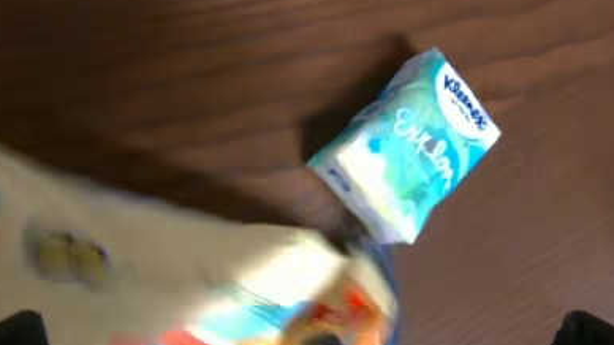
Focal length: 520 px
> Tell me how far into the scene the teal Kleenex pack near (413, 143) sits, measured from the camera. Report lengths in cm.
20.3
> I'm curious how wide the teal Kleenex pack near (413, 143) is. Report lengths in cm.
4.8
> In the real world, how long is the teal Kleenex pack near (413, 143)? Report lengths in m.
0.073
